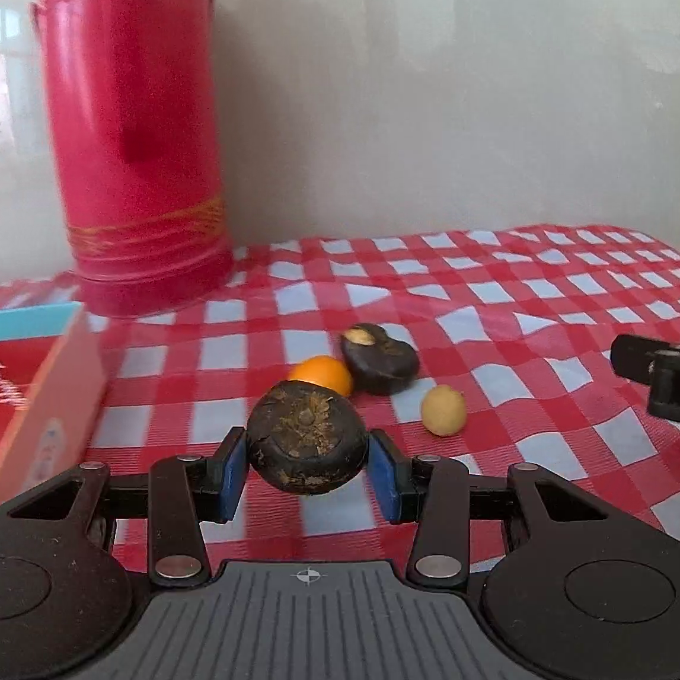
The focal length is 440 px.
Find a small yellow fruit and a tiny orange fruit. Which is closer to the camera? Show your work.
Small yellow fruit: at (442, 408), depth ≈ 20.1 cm
Tiny orange fruit: at (323, 370), depth ≈ 22.1 cm
Depths: 20.1 < 22.1
Closer to the camera: small yellow fruit
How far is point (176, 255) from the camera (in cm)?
32.4
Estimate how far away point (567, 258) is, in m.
0.398
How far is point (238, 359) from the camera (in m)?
0.278
